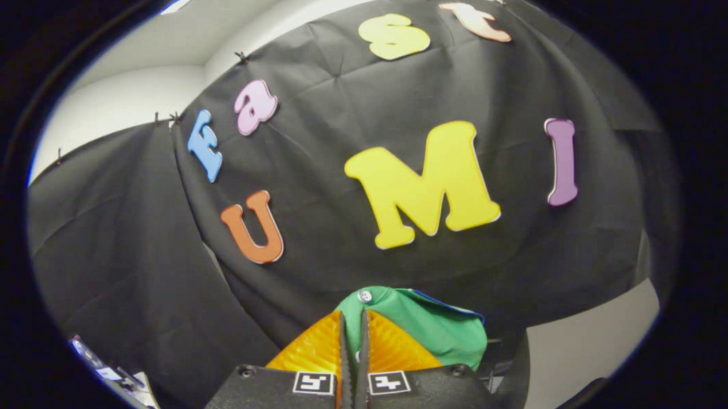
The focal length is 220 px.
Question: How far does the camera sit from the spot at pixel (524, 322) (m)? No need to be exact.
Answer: The camera is 0.58 m from the spot at pixel (524, 322).

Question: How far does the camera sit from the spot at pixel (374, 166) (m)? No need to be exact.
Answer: The camera is 0.59 m from the spot at pixel (374, 166).

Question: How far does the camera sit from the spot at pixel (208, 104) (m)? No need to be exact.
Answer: The camera is 0.74 m from the spot at pixel (208, 104).

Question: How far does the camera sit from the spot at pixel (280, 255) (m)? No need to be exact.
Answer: The camera is 0.78 m from the spot at pixel (280, 255).

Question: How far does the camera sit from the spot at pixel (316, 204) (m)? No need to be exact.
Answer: The camera is 0.68 m from the spot at pixel (316, 204).

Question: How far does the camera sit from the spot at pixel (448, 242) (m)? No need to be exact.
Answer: The camera is 0.59 m from the spot at pixel (448, 242).

